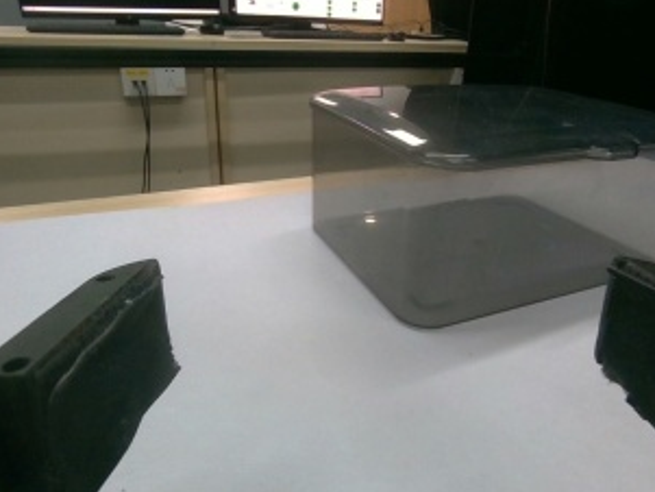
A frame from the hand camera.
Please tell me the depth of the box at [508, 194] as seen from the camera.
9.4 inches
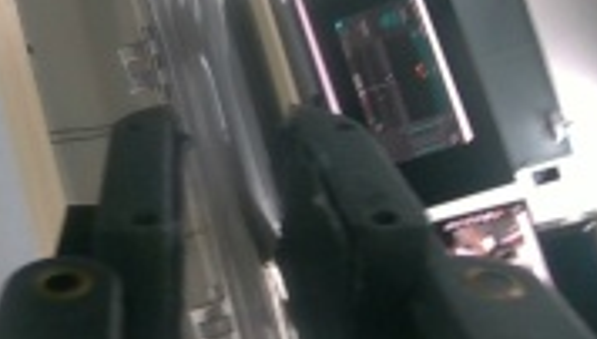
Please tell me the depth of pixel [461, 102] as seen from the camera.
68.3 inches
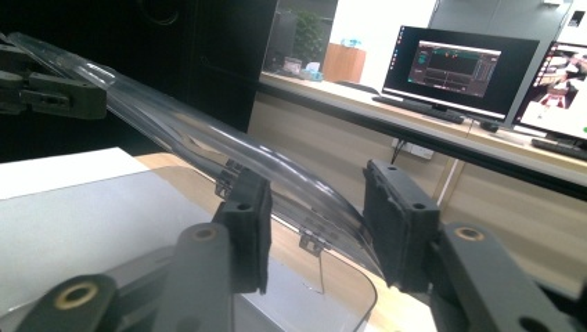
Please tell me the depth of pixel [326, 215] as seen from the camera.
3.7 inches
